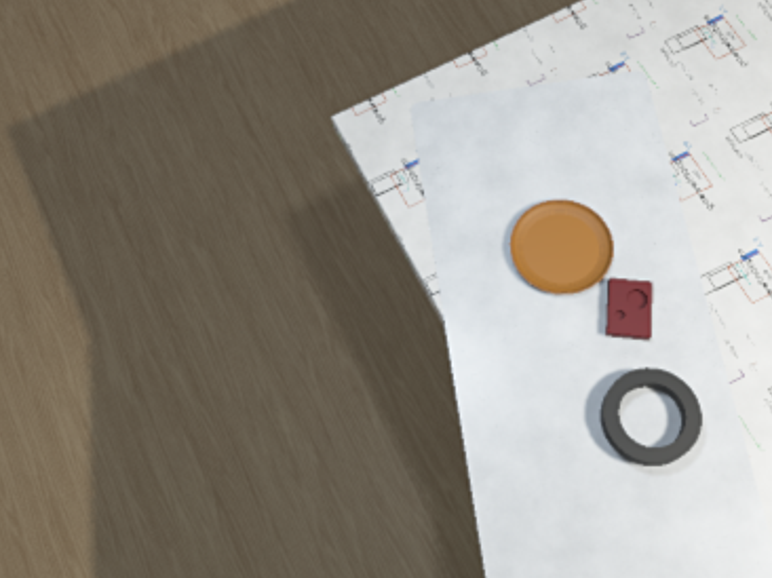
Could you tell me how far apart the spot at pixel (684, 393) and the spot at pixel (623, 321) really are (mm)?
110

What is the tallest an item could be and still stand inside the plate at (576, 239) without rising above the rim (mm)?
8

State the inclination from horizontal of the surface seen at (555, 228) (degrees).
0

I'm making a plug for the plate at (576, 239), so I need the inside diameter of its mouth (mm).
126

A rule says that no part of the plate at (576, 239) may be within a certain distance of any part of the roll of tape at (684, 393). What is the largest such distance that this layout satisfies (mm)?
115

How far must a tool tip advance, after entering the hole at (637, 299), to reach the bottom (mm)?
7

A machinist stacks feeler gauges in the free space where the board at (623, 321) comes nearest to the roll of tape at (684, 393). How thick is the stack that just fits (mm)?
40

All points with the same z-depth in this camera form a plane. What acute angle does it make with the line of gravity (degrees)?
70

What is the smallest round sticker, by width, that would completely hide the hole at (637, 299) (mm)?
26

